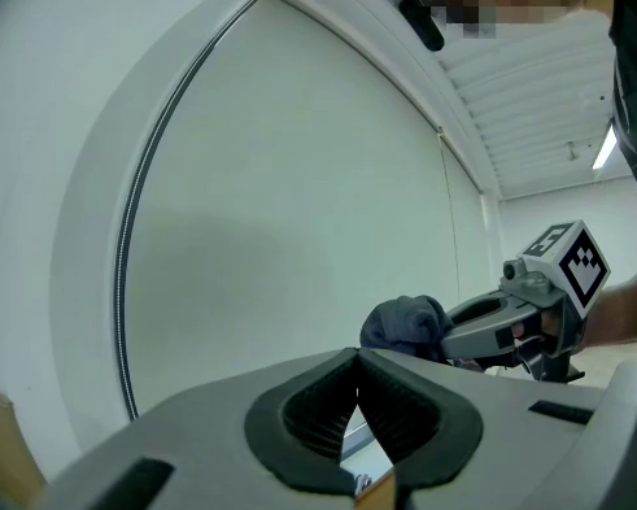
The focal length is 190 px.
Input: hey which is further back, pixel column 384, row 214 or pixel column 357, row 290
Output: pixel column 384, row 214
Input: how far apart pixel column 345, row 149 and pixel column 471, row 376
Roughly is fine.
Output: approx. 81cm
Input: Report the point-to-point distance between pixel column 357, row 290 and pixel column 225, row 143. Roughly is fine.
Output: approx. 59cm
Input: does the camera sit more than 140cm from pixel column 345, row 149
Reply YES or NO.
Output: NO
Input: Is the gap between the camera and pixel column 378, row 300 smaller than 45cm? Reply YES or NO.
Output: NO
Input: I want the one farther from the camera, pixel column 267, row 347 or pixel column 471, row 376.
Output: pixel column 267, row 347
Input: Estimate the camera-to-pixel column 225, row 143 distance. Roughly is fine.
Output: approx. 47cm
